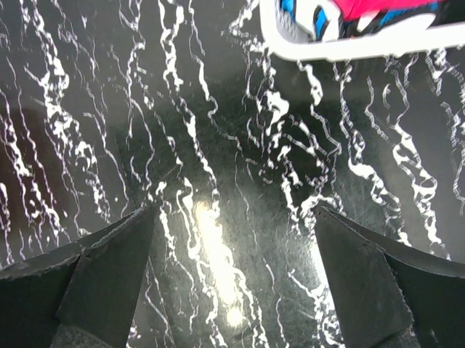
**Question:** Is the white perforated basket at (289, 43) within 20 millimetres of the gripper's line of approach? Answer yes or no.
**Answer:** No.

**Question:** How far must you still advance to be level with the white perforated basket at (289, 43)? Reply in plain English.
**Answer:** Around 195 millimetres to go.

